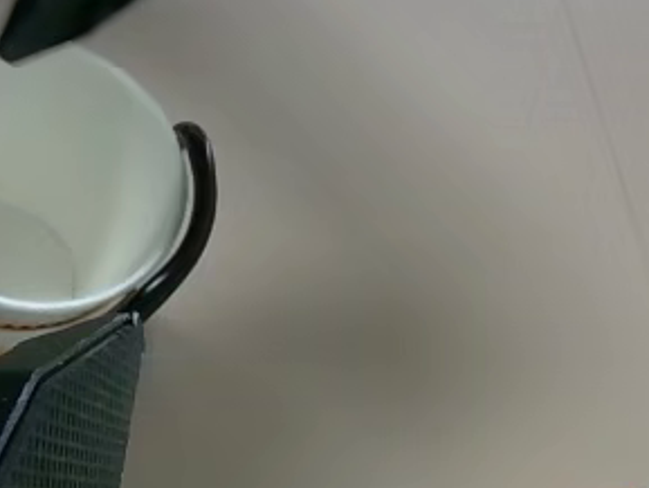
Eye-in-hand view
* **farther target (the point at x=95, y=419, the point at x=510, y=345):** point at x=510, y=345
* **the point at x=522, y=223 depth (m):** 0.447
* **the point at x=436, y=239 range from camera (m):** 0.417
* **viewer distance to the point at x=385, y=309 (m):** 0.390
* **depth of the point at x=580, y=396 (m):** 0.419
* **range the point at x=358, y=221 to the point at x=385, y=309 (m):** 0.042
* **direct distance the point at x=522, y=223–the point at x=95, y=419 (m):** 0.380
